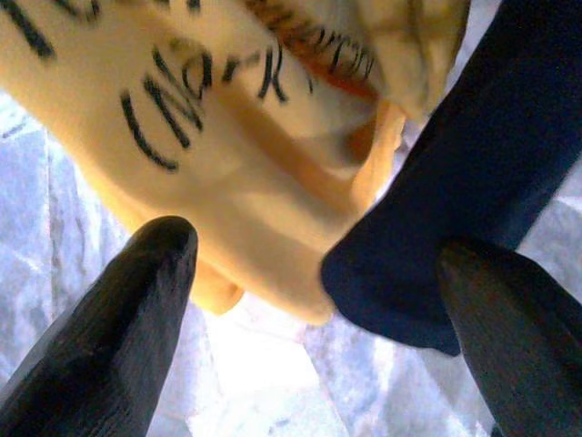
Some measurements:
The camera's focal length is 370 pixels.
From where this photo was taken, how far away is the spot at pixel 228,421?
Approximately 673 mm.
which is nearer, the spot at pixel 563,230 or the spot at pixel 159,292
The spot at pixel 159,292.
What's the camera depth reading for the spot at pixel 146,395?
Approximately 71 mm.
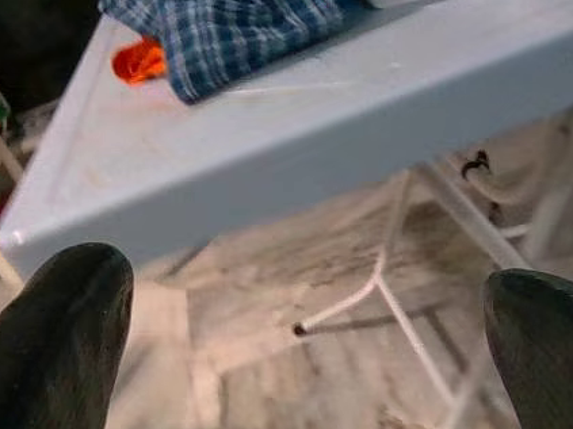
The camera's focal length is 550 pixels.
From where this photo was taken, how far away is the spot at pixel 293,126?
Approximately 260 mm.
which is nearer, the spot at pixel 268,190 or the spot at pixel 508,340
The spot at pixel 508,340.
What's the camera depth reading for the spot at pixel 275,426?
Approximately 1024 mm.
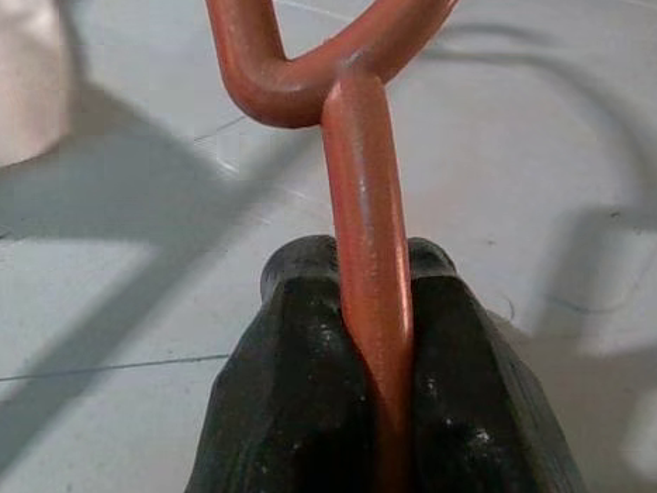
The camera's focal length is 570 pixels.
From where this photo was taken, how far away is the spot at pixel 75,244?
Approximately 118 mm.
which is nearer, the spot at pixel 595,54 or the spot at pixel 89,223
The spot at pixel 89,223.
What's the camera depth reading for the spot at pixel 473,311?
Approximately 68 mm.
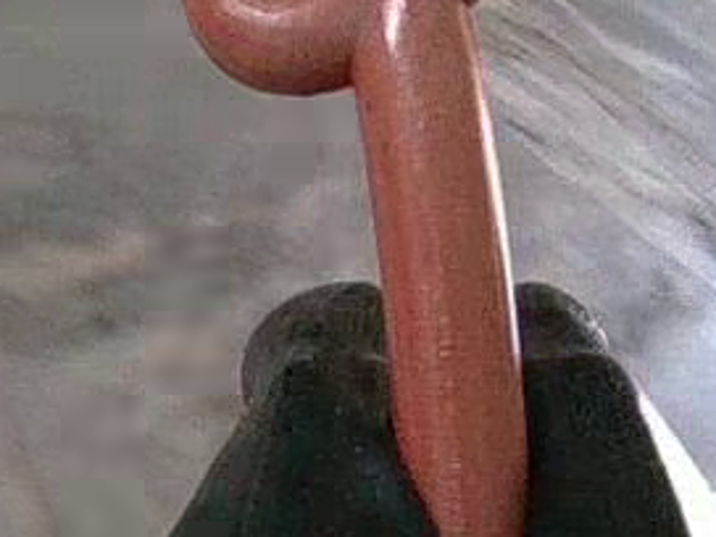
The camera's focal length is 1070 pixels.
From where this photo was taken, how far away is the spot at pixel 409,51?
Approximately 72 mm.
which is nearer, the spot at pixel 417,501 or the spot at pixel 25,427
The spot at pixel 417,501.
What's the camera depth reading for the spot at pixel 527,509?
Approximately 65 mm.
